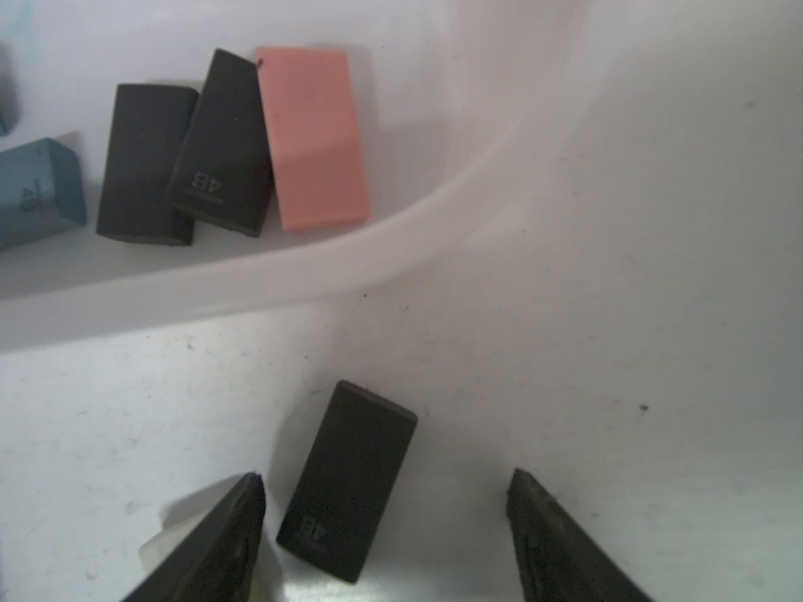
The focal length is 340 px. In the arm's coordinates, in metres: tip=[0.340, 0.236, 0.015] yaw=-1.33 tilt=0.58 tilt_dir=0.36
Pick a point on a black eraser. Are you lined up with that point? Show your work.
Black eraser: pixel (348, 468)
Where the gripper would land: (384, 491)
Gap right in the image ≈ -0.010 m
Gap up in the image ≈ 0.006 m
Image right, in the arm's axes = (cos(yaw), sin(yaw)) = (cos(-1.33), sin(-1.33)) = (0.238, -0.971)
Image up, in the arm's axes = (-sin(yaw), cos(yaw)) = (0.971, 0.238)
Move = gap right × image right + gap up × image up = -0.010 × (0.238, -0.971) + 0.006 × (0.971, 0.238) = (0.003, 0.011) m
Goal = tip + move = (0.340, 0.236) + (0.003, 0.011) = (0.343, 0.247) m
Distance to move = √(0.003² + 0.011²) = 0.011 m
Lined up (within 0.02 m)? 0.011 < 0.02, so yes
